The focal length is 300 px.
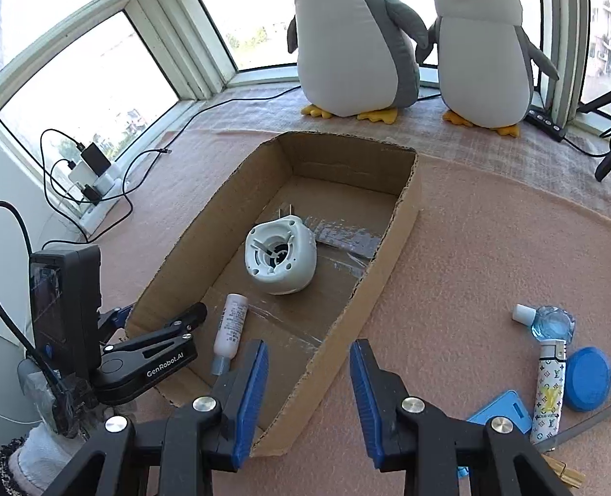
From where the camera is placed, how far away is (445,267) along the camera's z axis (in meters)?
0.231

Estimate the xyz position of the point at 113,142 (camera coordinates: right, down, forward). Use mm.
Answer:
(-432, -248, 552)

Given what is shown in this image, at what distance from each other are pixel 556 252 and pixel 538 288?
0.046 m

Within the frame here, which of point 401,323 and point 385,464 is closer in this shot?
point 385,464

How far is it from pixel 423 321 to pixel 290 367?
10.9 cm

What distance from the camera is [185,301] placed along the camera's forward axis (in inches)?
10.77

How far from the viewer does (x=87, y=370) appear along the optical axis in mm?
138

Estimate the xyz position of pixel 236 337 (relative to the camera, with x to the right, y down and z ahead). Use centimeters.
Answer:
(-5.6, 7.3, 23.4)

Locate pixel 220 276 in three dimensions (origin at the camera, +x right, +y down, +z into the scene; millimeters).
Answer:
(-87, 28, 298)

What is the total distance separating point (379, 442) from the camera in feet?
0.208

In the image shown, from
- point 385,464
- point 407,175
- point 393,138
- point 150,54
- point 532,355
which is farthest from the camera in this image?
point 150,54

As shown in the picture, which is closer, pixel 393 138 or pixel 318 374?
pixel 318 374

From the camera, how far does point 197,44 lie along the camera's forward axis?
53.4cm

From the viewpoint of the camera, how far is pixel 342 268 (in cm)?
25.6

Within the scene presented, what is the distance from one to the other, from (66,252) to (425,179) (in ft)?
1.036

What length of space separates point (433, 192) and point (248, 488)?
0.315 m

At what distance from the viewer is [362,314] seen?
0.205 metres

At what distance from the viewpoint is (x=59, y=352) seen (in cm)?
13.0

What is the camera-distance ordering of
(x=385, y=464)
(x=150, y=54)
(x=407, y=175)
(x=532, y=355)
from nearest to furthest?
(x=385, y=464) < (x=532, y=355) < (x=407, y=175) < (x=150, y=54)

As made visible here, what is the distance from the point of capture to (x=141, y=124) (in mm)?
593

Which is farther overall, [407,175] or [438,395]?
[407,175]

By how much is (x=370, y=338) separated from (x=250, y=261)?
0.366 ft

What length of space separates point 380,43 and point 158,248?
0.385m
